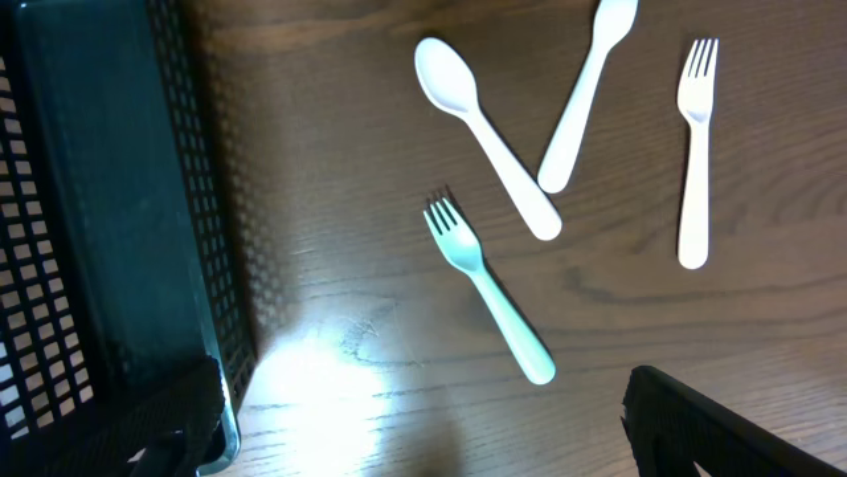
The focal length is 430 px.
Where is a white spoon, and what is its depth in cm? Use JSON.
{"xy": [445, 77], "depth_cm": 28.2}
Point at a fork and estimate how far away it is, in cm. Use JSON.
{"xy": [457, 240], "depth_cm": 30.1}
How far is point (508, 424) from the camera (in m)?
0.328
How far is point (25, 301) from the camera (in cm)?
24.4
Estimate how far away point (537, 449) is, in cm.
33.2
